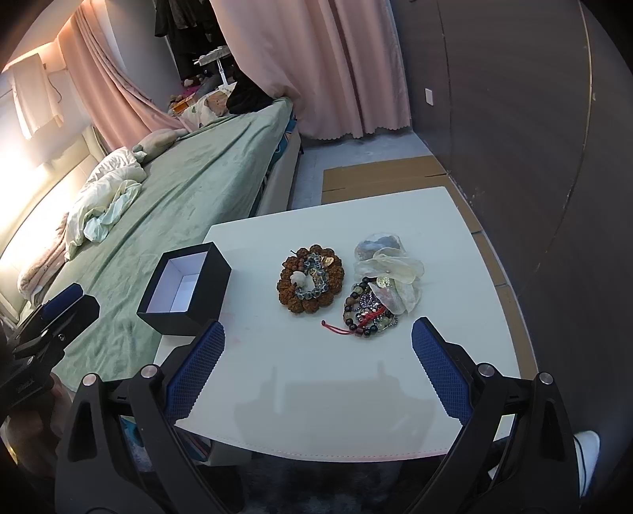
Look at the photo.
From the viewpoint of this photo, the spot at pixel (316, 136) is one hundred sixty-two centimetres away.
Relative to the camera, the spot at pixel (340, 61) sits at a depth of one hundred fourteen centimetres.
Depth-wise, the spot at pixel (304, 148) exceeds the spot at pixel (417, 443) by one hundred fifty-eight centimetres.
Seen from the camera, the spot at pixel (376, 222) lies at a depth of thirty-five centimetres.
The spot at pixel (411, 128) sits one hundred fifty-seven centimetres from the camera.
